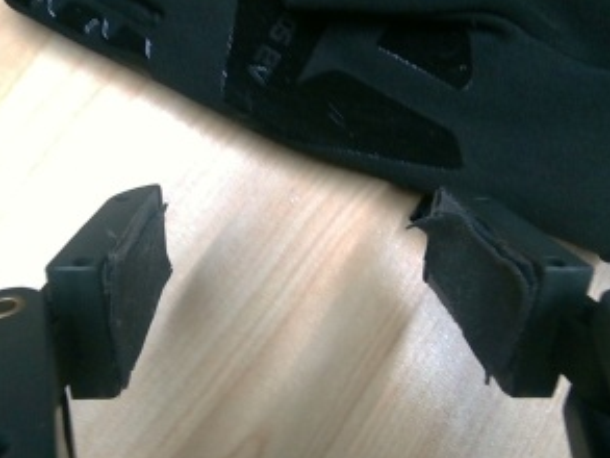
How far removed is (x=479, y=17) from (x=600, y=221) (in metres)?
0.063

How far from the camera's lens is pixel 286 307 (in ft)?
0.378

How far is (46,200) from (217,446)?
78 mm

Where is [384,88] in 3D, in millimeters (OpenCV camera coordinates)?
(22, -40, 130)

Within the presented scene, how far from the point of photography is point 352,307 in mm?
117

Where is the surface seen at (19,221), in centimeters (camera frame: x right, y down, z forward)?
(-7.6, -0.2, 11.5)

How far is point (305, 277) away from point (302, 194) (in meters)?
0.023

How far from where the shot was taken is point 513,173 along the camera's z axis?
4.28 inches

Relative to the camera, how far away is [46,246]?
0.113 m

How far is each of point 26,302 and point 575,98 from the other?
139 mm

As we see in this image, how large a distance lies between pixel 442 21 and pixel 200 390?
119mm

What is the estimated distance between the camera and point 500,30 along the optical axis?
130 mm

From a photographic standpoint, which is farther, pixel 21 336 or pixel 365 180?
pixel 365 180

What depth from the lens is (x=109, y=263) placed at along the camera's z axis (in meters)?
0.069

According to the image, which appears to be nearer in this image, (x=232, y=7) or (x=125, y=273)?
(x=125, y=273)

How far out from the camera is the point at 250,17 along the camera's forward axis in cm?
12.8

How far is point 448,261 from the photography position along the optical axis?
0.096m

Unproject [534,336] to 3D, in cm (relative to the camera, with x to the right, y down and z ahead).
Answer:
(3.6, 1.7, 7.5)

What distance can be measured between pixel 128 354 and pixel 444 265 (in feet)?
0.214

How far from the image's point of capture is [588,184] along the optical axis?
0.121 m

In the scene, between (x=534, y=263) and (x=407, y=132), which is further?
(x=407, y=132)
